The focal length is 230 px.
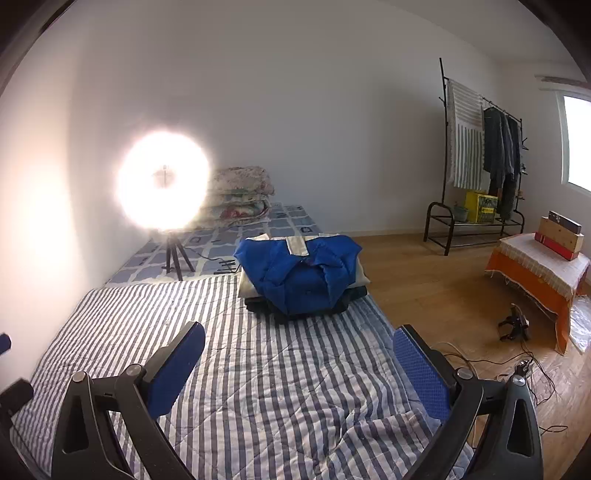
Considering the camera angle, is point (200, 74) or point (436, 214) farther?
point (436, 214)

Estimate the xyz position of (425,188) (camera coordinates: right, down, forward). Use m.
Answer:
(1.230, -0.646, 1.851)

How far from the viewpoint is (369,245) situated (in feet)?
5.94

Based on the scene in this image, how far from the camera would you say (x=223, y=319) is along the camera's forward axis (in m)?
0.52

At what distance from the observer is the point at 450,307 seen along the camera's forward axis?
0.99 metres

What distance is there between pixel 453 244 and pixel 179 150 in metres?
2.12

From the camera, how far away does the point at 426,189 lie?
186.1 centimetres

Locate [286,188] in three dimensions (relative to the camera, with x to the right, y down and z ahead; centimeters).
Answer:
(-7.7, -52.4, 172.3)

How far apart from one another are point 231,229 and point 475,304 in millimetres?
1457

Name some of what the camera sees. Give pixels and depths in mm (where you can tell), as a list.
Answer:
- orange-draped table (535, 273)
- folded blue jacket (299, 275): 531 mm

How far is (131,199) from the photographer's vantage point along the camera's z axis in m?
0.61

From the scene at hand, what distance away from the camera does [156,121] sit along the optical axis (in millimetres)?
1149

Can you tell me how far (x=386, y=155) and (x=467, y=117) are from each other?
2.907ft

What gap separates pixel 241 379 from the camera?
0.36 meters

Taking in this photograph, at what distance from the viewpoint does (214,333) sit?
471 millimetres

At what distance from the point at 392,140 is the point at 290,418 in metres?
2.03

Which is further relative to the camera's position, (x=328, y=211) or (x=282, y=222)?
(x=328, y=211)

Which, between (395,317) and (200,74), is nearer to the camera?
(395,317)
